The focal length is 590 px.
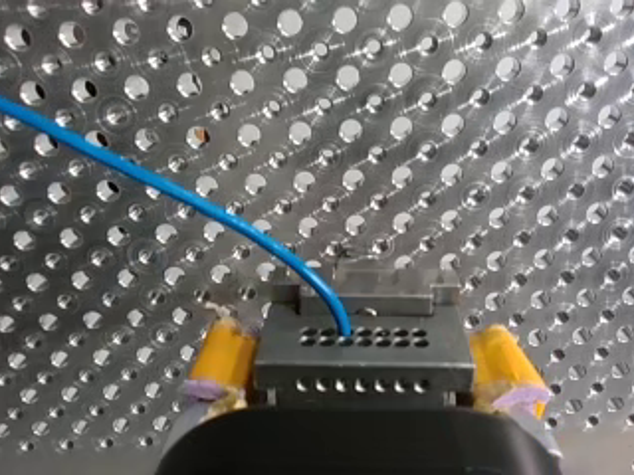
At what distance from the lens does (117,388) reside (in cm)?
29.2

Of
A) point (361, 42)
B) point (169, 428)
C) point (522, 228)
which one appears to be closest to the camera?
point (361, 42)

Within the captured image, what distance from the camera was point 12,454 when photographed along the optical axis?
30.9cm

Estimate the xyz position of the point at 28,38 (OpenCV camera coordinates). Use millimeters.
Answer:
(-106, -73, 230)

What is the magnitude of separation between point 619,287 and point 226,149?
179 mm

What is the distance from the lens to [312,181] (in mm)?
245

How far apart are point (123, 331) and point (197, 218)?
68mm

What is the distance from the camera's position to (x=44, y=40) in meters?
0.230

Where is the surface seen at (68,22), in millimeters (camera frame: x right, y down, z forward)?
(-90, -78, 227)

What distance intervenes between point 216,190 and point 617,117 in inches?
6.39

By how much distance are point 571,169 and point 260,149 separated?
0.126 m

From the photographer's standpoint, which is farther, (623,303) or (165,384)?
(165,384)

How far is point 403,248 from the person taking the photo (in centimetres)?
25.5

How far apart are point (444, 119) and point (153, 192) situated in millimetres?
122

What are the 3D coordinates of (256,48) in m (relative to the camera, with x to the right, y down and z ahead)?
(-0.022, -0.070, 0.226)

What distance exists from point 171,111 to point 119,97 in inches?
0.76

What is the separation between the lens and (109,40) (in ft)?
0.749

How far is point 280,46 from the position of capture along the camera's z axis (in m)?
0.226

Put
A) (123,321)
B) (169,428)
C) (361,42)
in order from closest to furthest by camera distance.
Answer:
(361,42) → (123,321) → (169,428)

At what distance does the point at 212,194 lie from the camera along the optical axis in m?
0.249

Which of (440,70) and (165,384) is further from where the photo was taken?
(165,384)

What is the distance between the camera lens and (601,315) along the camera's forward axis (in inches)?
10.34

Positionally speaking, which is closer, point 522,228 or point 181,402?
point 522,228
